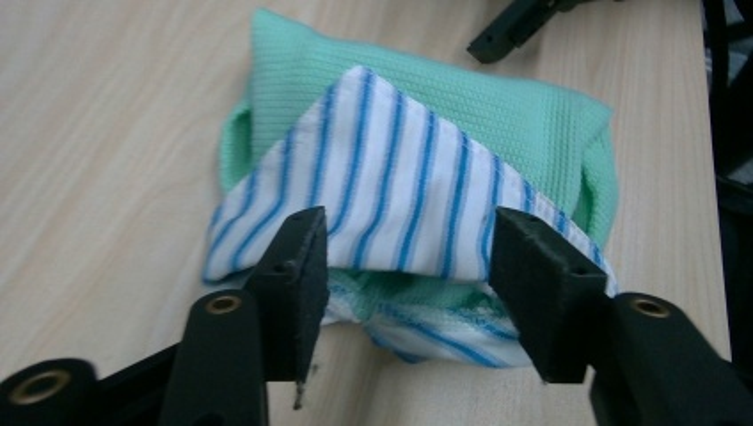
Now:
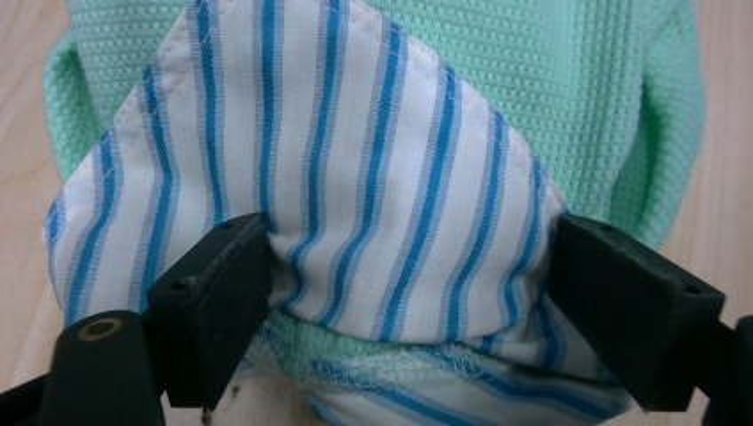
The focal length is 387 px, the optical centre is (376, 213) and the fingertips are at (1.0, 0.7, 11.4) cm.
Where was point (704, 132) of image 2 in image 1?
[618, 205]
